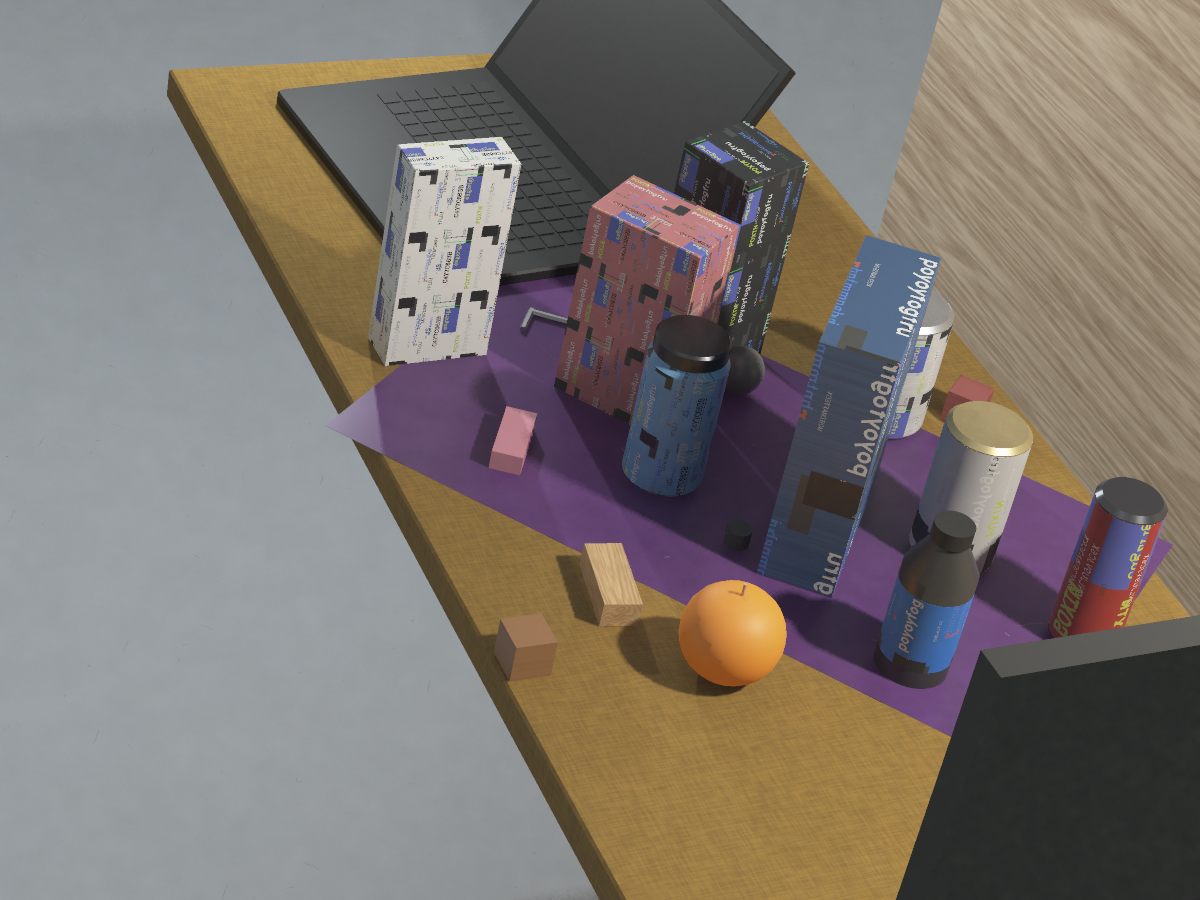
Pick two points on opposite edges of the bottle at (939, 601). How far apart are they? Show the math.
Physical size ≈ 5.4 cm
Edge pixels: (894, 586), (968, 611)
Size in pixels = √((968 − 894)² + (611 − 586)²) = 78 px
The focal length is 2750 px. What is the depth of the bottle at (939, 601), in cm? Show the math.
Distance from the camera = focal length × physical size / size in pixels = 2750 × 5.4 / 78 = 190.4 cm
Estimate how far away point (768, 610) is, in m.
1.899
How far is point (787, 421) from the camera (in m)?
2.199
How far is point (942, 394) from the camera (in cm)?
227.0
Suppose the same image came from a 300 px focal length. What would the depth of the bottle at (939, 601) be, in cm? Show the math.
Distance from the camera = focal length × physical size / size in pixels = 300 × 5.4 / 78 = 20.8 cm
